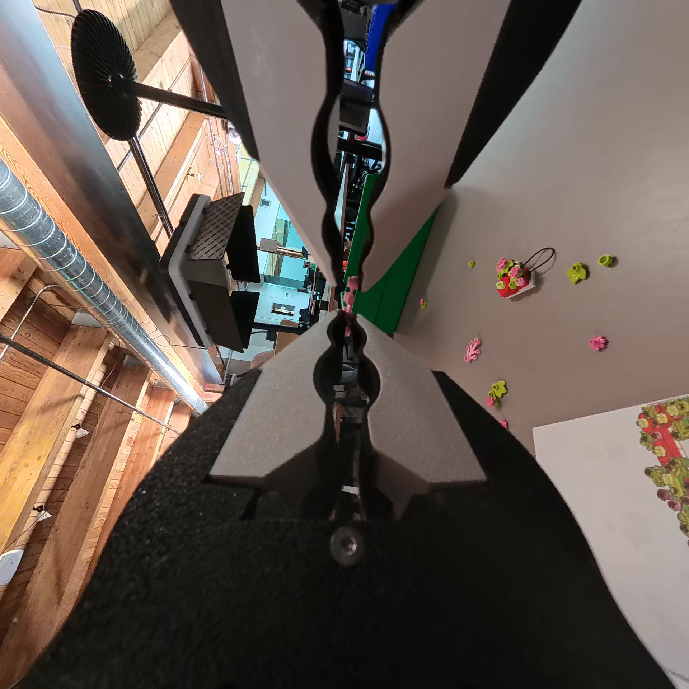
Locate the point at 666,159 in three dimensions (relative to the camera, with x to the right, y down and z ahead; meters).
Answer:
(0.193, -0.110, 0.173)

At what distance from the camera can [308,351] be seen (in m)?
0.104

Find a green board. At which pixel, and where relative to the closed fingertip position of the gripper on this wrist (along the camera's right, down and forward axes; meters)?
(388, 287), offset (0.082, -0.092, 0.391)

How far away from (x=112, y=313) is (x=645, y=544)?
3.394 m

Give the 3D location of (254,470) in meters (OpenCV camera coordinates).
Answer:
(-0.020, 0.028, 0.065)

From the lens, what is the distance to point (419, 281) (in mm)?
518

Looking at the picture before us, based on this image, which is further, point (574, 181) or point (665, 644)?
point (574, 181)

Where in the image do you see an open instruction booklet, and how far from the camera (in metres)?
(596,522), 0.180 metres

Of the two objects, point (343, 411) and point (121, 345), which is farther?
point (121, 345)

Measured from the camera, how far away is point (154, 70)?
360.7 cm

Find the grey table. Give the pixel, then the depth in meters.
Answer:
(559, 168), 0.250 meters

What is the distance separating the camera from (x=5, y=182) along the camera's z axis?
154.3cm

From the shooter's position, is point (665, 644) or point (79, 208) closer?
point (665, 644)

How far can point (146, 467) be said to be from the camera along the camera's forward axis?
4.884 m

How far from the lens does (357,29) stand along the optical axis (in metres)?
1.934

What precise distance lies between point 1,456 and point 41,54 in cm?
314.1

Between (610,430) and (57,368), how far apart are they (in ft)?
11.073

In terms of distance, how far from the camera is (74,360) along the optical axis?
10.097ft

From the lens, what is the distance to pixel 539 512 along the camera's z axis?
0.191ft

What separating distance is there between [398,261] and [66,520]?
16.455 ft
